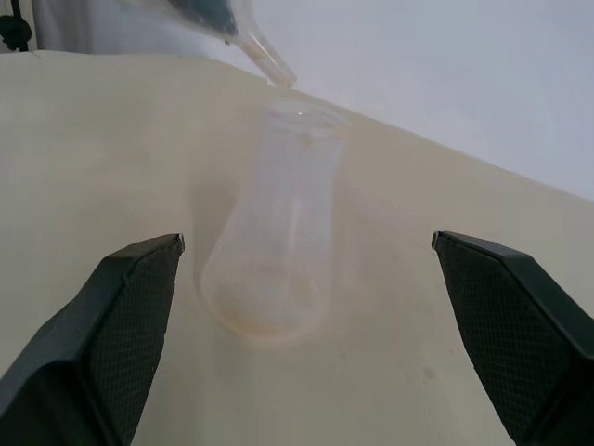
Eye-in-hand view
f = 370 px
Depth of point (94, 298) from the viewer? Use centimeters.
about 6.4cm
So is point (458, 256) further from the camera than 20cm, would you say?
no
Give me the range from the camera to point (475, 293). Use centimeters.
about 8.1cm
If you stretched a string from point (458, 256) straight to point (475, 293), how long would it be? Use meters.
about 0.010m
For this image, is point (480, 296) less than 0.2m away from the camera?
yes
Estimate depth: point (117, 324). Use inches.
about 2.5in
